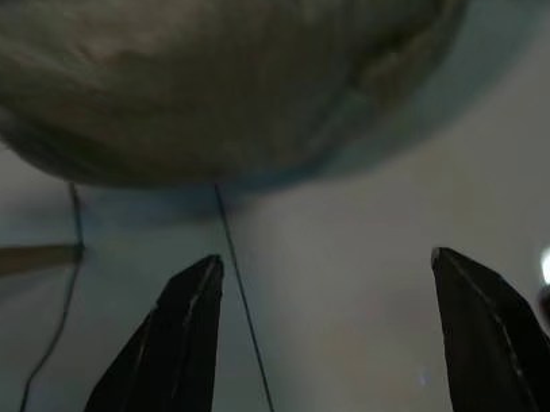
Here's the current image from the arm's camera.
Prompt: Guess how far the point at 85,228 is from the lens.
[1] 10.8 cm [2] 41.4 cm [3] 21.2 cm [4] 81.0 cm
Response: [4] 81.0 cm

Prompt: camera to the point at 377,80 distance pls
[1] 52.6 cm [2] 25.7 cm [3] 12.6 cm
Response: [1] 52.6 cm

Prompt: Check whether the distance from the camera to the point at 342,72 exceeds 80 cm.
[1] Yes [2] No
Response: [2] No

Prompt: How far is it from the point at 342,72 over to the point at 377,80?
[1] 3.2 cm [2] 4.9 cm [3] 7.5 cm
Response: [2] 4.9 cm

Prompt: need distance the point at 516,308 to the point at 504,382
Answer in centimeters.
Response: 1.4 cm

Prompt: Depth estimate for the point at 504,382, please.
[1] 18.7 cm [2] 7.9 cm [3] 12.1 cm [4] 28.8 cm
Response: [2] 7.9 cm

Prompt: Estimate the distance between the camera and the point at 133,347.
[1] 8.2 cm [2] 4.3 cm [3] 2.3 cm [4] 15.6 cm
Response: [1] 8.2 cm

